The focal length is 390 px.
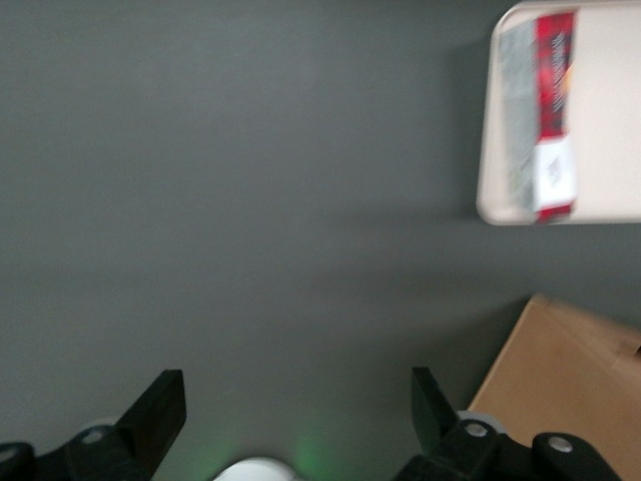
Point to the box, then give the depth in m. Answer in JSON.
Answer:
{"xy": [554, 111], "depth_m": 0.418}

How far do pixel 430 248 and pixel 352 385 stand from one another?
260 mm

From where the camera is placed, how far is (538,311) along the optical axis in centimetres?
54.3

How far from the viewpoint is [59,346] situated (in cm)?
62.8

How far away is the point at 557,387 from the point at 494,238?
0.670 ft

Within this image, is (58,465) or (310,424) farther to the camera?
(310,424)

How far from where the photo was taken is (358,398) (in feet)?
2.101

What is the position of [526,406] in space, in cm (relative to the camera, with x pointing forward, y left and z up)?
(49.5, -26.0, -20.6)

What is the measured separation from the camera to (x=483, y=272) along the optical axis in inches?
22.35

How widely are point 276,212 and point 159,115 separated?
0.201m

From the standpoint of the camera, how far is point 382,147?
0.518 metres

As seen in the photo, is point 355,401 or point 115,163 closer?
point 115,163

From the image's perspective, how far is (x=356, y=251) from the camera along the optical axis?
0.564 meters

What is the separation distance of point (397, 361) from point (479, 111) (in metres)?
0.385

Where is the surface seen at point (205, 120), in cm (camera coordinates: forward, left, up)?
(51.4, 15.6, 16.6)

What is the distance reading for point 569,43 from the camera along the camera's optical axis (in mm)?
393

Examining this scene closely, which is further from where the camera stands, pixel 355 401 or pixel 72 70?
pixel 355 401

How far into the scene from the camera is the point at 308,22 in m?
0.475
